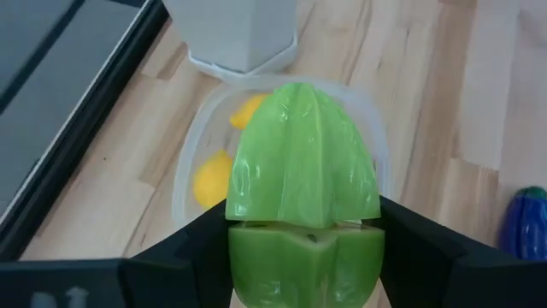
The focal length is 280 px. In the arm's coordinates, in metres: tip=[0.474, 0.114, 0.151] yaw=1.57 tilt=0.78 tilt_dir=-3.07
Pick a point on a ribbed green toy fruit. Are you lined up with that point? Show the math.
Ribbed green toy fruit: at (304, 185)
Spot straight below the gripper: (301, 205)
Gap right in the image ≈ 0.000 m
Gap up in the image ≈ -0.003 m
Image right, in the arm's axes = (cos(yaw), sin(yaw)) = (cos(1.57), sin(1.57)) = (0.001, 1.000)
Image up, in the arm's axes = (-sin(yaw), cos(yaw)) = (-1.000, 0.001)
Move = gap right × image right + gap up × image up = 0.000 × (0.001, 1.000) + (-0.003) × (-1.000, 0.001) = (0.003, 0.000) m
Target = tip + move = (0.474, 0.114) + (0.003, 0.000) = (0.477, 0.114) m
Distance to move = √(0.003² + 0.000²) = 0.003 m
Lined up (within 0.02 m)? 0.003 < 0.02, so yes
